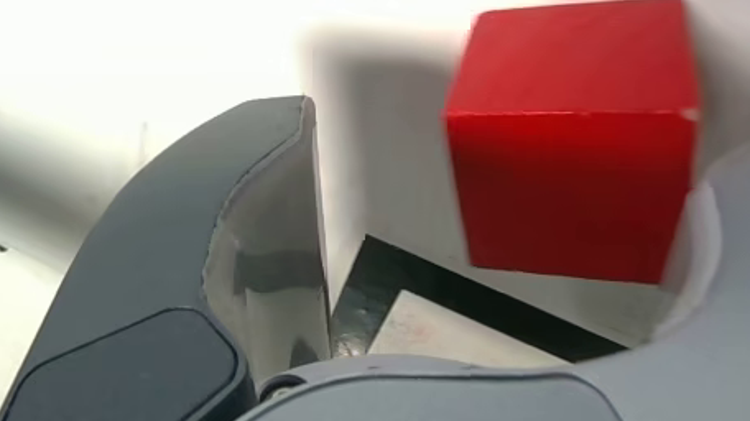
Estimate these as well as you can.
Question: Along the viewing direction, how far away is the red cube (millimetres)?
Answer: Close to 104 mm.

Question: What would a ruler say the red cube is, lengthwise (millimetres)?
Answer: Roughly 54 mm.

